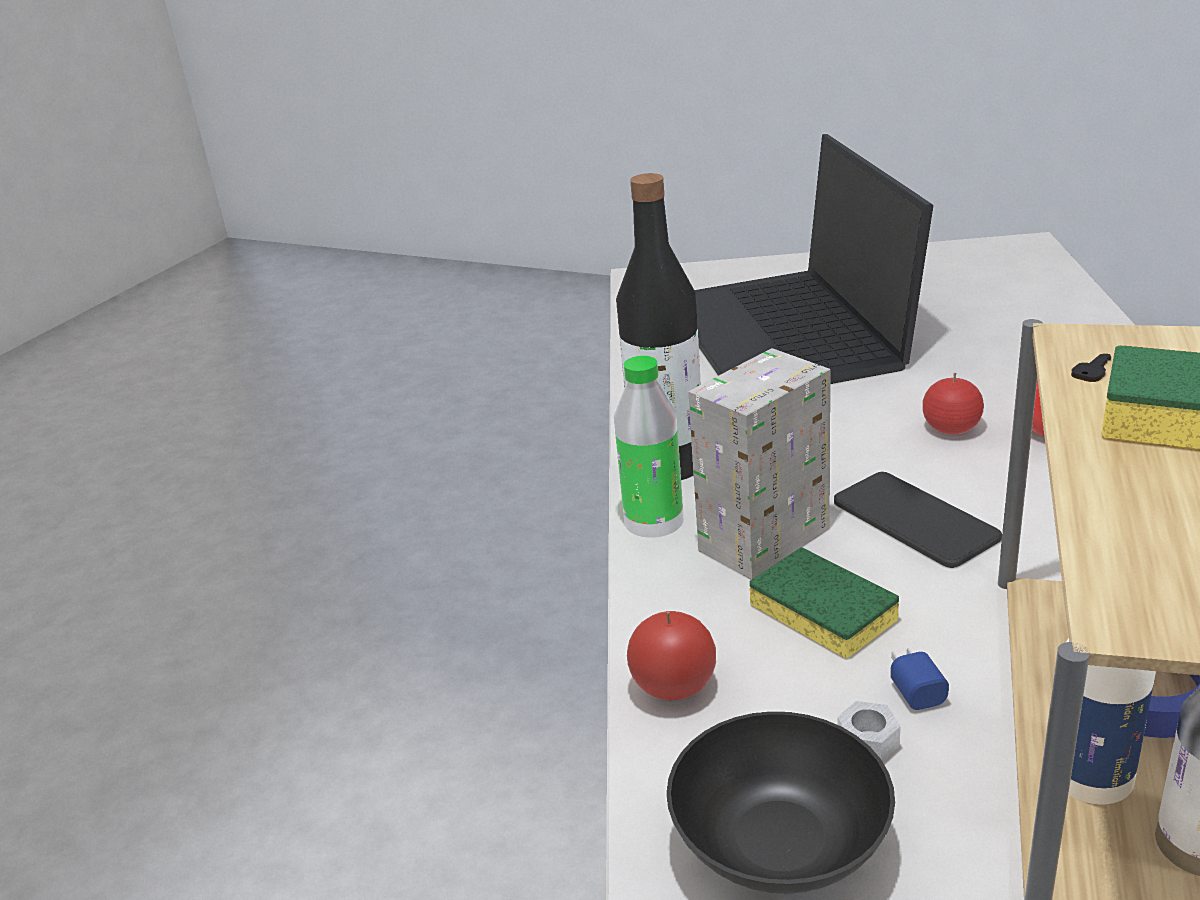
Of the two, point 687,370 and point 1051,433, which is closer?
point 1051,433

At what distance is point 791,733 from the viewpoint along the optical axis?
2.680 feet

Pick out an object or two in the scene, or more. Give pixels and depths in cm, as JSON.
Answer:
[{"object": "sponge", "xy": [824, 601], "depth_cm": 95.0}, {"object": "laptop", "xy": [840, 282], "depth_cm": 147.7}]

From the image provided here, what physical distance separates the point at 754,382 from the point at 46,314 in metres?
3.889

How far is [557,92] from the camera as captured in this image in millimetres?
3912

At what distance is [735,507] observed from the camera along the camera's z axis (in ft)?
3.281

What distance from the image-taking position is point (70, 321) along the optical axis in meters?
4.288

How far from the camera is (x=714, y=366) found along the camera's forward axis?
1371 millimetres

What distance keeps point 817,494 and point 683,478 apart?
0.561 ft

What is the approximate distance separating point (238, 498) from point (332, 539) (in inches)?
14.78

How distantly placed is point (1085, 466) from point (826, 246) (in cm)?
86.0

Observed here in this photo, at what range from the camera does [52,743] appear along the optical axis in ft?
7.650

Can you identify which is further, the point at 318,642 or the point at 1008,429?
the point at 318,642

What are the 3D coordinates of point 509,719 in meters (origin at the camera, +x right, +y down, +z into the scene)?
(-0.175, 0.522, 2.268)

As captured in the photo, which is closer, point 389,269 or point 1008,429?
point 1008,429

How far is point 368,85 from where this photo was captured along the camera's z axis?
13.914 feet

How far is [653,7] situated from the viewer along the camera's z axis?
3.617 metres

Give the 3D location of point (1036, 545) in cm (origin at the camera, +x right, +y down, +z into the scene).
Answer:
(38.4, 8.4, 102.9)
